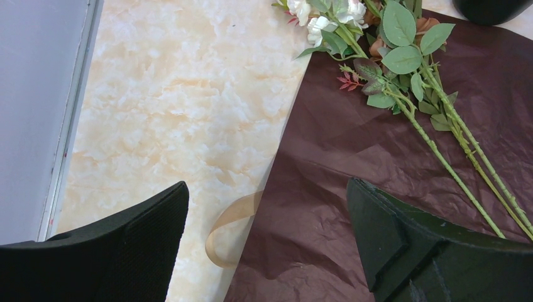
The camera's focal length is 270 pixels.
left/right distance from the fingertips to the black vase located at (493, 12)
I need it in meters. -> 0.292 m to the right
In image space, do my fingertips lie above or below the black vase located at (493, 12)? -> Below
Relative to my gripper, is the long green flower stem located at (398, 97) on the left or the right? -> Right
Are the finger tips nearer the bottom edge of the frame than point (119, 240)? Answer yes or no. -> No
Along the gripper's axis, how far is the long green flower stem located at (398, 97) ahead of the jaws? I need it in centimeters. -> 18.8 cm
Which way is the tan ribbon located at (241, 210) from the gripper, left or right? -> Left
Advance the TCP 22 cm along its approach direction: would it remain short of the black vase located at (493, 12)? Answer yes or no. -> Yes
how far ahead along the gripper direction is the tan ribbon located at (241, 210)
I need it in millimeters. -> 81 mm
